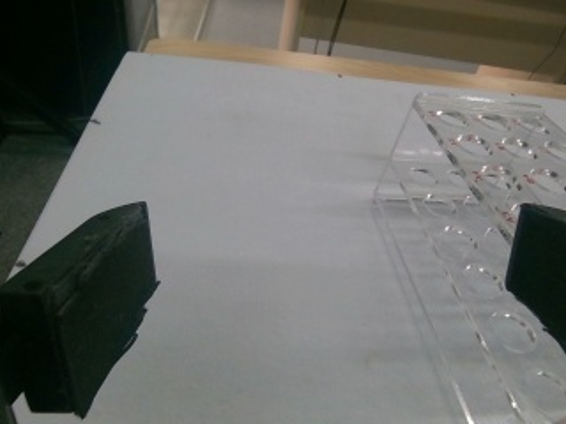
Between the point at [328, 211] and the point at [280, 311], which is further from where the shot was taken?
That's the point at [328, 211].

camera to the point at [211, 76] distance pls
Use cm. Round it.
Around 34 centimeters.

What's the depth of the point at [487, 260] in this frame, in cm? Round it.
The camera is 21 centimeters from the point at [487, 260].

I'd like the distance from the camera to the point at [218, 382]. Use cm. Round it.
15 centimeters, roughly.

For this image, is the camera closer to the point at [349, 227] or not, when compared with the point at [114, 115]? Reply YES or NO.
YES

Please determine how far apart the point at [211, 76] and the point at [218, 382] are. Use cm. Round it.
I'd say 27 centimeters.

